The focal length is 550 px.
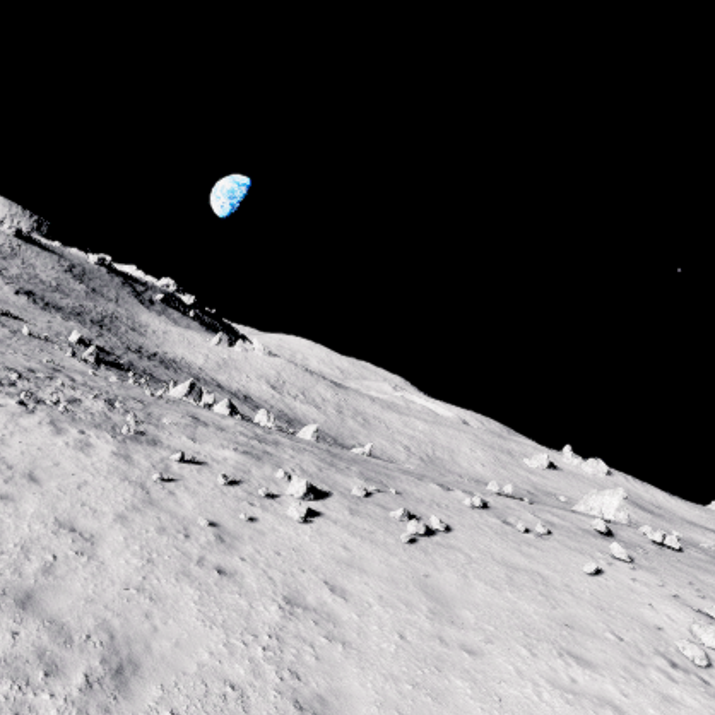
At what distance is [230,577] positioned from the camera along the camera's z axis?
8778mm

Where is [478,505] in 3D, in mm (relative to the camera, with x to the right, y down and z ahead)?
(3412, 4423, 16443)

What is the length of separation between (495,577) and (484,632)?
252cm

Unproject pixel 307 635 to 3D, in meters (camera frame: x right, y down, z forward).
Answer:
(-0.78, 4.16, 7.91)

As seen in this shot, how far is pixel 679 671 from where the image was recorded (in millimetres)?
9912

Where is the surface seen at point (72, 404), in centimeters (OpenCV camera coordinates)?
(-939, 161, 1685)

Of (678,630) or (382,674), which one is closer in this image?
(382,674)

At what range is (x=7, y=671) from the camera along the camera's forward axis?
17.9 feet

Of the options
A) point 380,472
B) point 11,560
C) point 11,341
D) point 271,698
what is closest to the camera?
point 271,698

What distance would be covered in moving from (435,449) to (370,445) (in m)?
34.3

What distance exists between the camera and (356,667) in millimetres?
7558

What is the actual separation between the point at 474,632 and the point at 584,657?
1874mm

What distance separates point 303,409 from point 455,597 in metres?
61.9

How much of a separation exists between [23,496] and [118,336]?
64812mm

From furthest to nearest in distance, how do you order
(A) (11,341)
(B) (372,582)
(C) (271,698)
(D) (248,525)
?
(A) (11,341), (D) (248,525), (B) (372,582), (C) (271,698)

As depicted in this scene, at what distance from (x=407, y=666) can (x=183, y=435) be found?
1123 cm

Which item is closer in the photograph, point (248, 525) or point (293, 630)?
point (293, 630)

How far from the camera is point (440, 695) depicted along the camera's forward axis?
757 cm

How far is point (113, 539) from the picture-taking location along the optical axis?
880 cm

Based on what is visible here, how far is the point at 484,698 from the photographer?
7.79m

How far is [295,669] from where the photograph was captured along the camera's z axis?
7.12m

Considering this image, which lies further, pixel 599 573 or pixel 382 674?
pixel 599 573

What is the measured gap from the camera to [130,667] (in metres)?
6.16
